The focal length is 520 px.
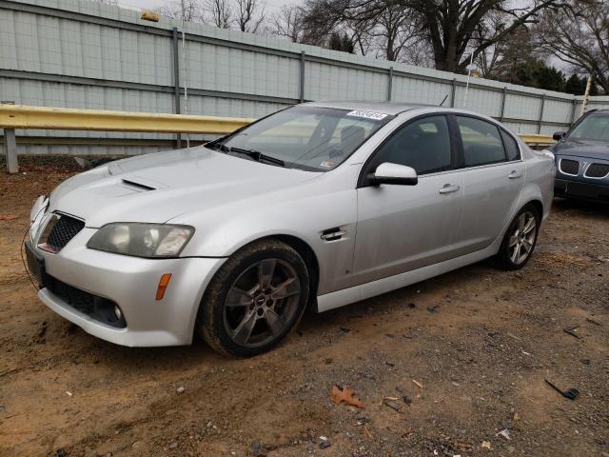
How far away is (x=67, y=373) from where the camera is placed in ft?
9.29

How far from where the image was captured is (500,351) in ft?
11.2

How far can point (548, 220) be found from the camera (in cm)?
763

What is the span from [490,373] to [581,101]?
21869 millimetres

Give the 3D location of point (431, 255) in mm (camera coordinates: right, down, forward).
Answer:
(986, 211, 4031)

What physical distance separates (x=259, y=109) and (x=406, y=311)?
8262 mm

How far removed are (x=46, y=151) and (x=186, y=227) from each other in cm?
715

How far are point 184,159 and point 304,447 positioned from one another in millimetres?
2248

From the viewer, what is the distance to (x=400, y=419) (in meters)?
2.60

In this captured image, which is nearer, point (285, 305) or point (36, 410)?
point (36, 410)

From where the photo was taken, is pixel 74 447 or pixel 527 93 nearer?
pixel 74 447

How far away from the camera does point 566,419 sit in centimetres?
271

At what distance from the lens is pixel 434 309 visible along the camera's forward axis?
407 cm

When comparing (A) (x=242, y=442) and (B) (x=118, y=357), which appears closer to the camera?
(A) (x=242, y=442)

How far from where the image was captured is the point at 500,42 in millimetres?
32500

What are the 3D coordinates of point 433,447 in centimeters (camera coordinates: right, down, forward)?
(60, 102, 241)

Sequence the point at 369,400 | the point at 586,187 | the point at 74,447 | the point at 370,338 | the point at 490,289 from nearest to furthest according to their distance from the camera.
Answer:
the point at 74,447 → the point at 369,400 → the point at 370,338 → the point at 490,289 → the point at 586,187

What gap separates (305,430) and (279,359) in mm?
692

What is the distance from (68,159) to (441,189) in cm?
697

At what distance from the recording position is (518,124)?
62.6ft

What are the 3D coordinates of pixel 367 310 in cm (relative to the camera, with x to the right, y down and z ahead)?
(48, 63, 396)

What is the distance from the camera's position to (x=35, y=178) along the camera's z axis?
7.54 metres

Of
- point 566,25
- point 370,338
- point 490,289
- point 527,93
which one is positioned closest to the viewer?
point 370,338
